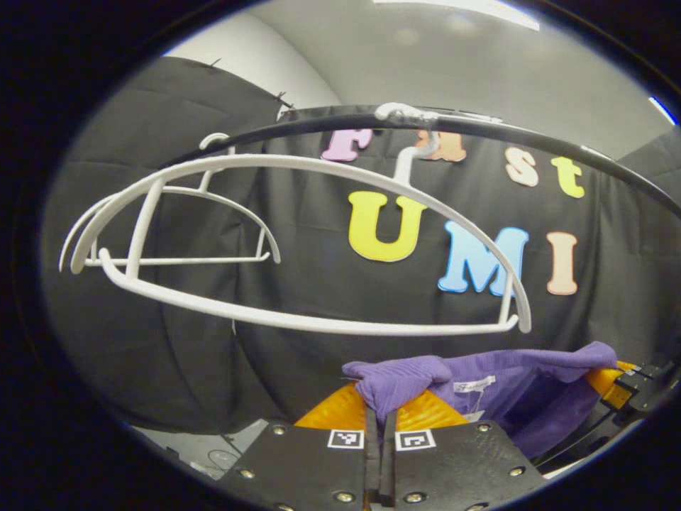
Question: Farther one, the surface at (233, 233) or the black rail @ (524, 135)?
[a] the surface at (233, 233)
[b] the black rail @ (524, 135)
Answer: [a] the surface at (233, 233)

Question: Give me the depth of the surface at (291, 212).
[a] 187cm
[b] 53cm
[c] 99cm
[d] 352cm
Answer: [c] 99cm

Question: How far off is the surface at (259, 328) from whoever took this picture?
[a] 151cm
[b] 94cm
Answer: [b] 94cm

